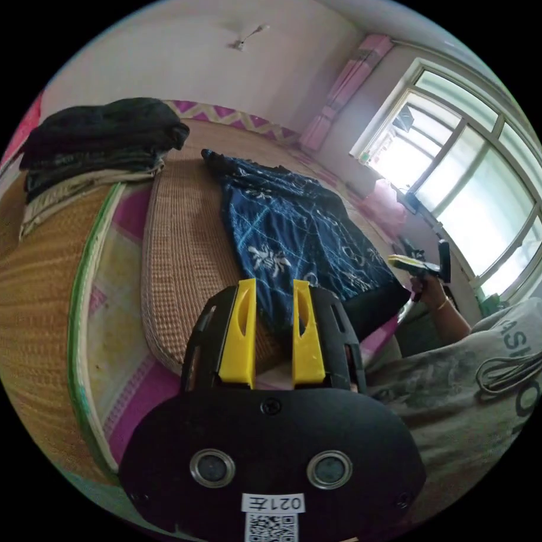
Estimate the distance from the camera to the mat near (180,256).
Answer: 26.0 centimeters
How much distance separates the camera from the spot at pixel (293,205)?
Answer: 52.9 centimeters
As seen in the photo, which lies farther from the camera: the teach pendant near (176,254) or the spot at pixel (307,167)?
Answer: no teach pendant in view
